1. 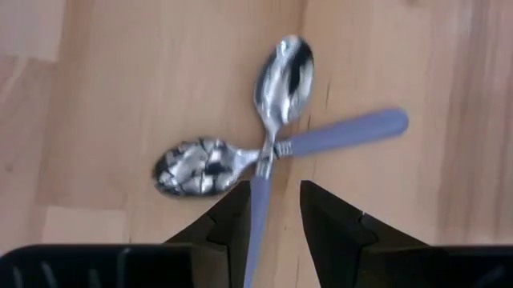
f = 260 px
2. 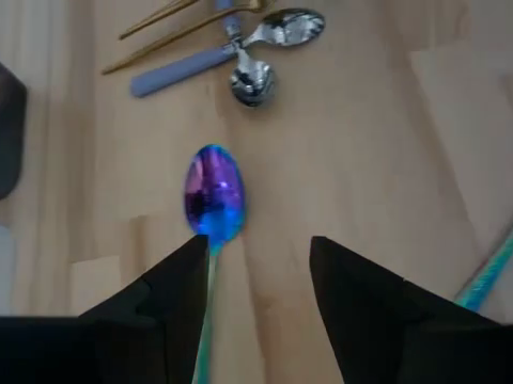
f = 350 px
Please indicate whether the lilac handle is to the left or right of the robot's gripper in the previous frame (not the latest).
Right.
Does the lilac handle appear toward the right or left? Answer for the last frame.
Left.
